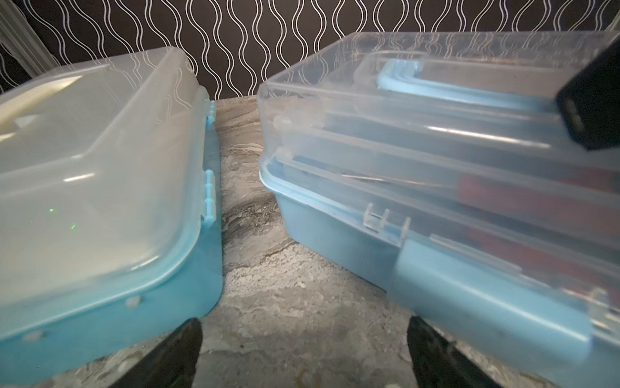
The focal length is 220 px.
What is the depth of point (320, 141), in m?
0.11
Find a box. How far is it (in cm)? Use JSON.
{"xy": [110, 225], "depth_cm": 9.5}
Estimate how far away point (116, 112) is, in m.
0.12
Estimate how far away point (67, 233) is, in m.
0.09
